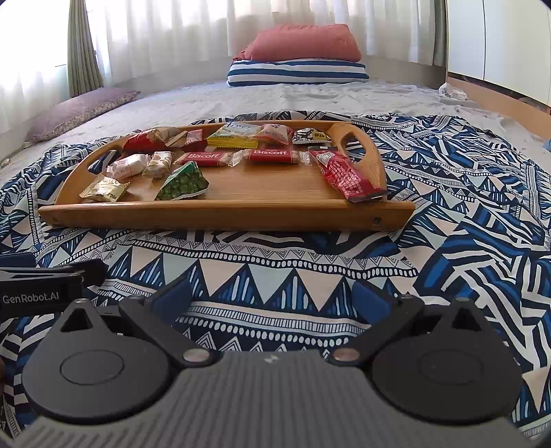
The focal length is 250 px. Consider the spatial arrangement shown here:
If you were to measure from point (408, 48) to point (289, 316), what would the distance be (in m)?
1.719

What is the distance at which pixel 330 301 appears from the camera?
0.144m

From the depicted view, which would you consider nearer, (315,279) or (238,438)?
(238,438)

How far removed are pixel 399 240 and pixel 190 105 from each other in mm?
747

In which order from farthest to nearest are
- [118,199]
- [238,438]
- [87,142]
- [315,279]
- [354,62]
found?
[354,62]
[87,142]
[118,199]
[315,279]
[238,438]

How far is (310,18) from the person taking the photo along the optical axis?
45.10 inches

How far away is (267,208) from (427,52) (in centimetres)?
172.1

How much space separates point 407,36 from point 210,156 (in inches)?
63.08

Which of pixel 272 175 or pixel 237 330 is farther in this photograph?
pixel 272 175

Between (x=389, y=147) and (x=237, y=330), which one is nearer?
(x=237, y=330)

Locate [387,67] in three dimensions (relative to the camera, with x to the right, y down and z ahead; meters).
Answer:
(0.699, -0.925, 1.246)

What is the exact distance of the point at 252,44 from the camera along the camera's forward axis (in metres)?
1.027

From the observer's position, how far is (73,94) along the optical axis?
1.089 metres

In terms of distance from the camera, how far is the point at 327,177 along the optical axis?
241 mm

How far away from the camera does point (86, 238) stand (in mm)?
200

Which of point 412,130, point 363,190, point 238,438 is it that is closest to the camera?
point 238,438

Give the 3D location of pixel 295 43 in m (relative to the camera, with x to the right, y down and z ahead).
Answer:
(0.106, -0.804, 0.974)

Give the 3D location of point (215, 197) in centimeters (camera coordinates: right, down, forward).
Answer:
(-5.3, -2.1, 23.6)

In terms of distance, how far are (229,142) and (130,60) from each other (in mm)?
1533

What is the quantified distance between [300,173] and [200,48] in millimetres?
1438

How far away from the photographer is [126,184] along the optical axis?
25.2 cm

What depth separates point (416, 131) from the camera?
0.401 metres

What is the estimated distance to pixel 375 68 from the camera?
125.6 centimetres
